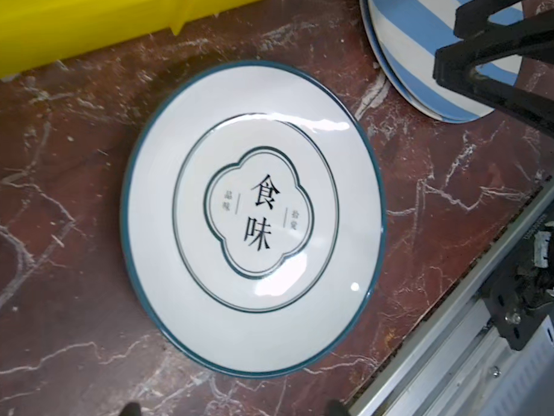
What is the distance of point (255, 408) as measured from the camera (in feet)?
0.97

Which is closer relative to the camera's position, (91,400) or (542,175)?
(91,400)

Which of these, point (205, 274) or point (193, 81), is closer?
point (193, 81)

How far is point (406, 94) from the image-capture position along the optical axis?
1.188 ft

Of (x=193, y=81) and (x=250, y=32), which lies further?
(x=250, y=32)

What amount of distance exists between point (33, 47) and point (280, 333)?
0.23 metres

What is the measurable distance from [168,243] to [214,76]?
107 mm

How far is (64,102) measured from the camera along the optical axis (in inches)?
9.29

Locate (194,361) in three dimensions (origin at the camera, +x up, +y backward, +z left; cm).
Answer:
(-8.8, -25.0, 5.2)

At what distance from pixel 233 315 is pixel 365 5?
0.846ft

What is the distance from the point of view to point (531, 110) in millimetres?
183

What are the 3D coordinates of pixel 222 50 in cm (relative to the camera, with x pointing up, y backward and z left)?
(10.9, -29.2, 4.1)

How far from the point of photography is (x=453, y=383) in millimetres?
389

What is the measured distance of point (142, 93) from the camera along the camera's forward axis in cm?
26.2

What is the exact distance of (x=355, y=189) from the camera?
1.082ft

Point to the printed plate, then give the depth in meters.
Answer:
(253, 215), 0.296 meters

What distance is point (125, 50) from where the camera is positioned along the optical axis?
0.26 metres

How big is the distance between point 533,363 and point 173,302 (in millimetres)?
379
